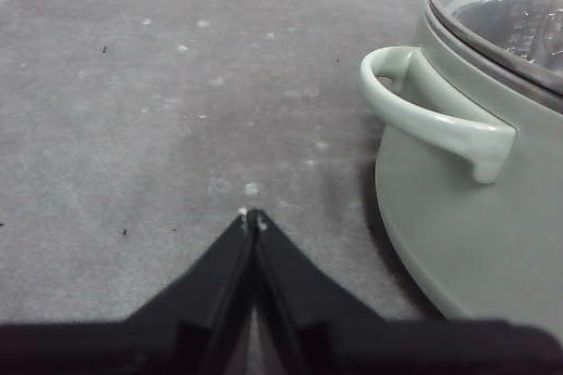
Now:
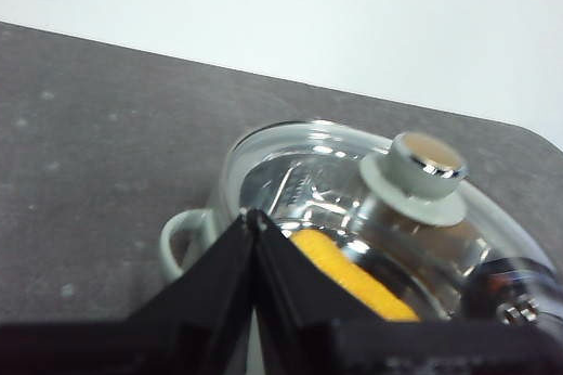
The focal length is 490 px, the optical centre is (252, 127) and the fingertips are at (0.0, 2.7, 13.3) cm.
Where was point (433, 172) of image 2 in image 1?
out of view
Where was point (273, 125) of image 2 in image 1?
out of view
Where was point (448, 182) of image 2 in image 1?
out of view
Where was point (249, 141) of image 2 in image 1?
out of view
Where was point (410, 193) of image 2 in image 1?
out of view
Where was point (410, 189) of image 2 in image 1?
out of view
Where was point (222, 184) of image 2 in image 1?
[430, 18]
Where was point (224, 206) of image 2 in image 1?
[440, 38]
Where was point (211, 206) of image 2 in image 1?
[420, 42]
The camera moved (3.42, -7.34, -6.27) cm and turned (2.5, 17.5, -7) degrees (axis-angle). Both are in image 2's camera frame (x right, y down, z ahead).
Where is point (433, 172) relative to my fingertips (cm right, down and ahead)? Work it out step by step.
Match in image 1: out of view, so can't triangulate
Depth ≈ 28.4 cm
Right of the camera = (x − centre x) × depth ÷ focal length = (433 − 252) × 28.4 ÷ 490 = 10.5 cm
Down from the camera = (y − centre y) × depth ÷ focal length = (172 − 127) × 28.4 ÷ 490 = 2.6 cm
Offset = (right, down, depth) − fingertips = (10.5, 2.6, 28.4) − (0.0, 2.7, 13.3) = (10.5, -0.1, 15.1) cm
Between the fingers? no
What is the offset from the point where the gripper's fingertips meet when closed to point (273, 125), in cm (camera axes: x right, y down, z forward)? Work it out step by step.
Match in image 1: out of view, so can't triangulate
Depth ≈ 38.2 cm
Right of the camera = (x − centre x) × depth ÷ focal length = (273 − 252) × 38.2 ÷ 490 = 1.6 cm
Down from the camera = (y − centre y) × depth ÷ focal length = (125 − 127) × 38.2 ÷ 490 = -0.2 cm
Offset = (right, down, depth) − fingertips = (1.6, -0.2, 38.2) − (0.0, 2.7, 13.3) = (1.6, -2.9, 24.9) cm
Between the fingers? no
